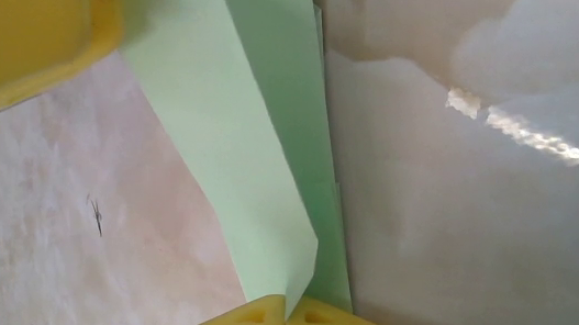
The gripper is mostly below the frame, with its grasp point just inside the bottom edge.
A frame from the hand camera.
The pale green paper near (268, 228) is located 2 cm from the end effector's fingertips.
